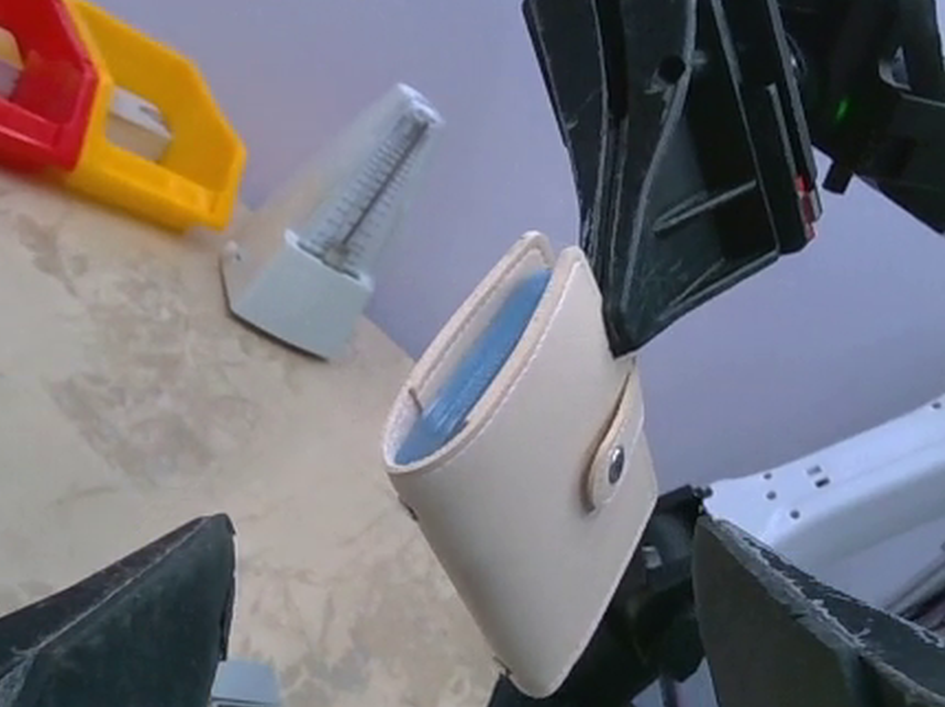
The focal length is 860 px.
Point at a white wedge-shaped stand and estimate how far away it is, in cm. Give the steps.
Position in the image: (304, 295)
Opposite edges: (268, 331), (386, 96)
Size in the image = sqrt((386 - 268)^2 + (331 - 96)^2) = 263 px
Physical size ≈ 19.2 cm
Depth = focal length * physical size / size in the image = 860 * 19.2 / 263 = 62.8 cm
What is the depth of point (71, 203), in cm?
58.4
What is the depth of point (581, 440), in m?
0.21
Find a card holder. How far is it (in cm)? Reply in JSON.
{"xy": [519, 464], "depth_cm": 18.6}
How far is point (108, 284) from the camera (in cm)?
54.4
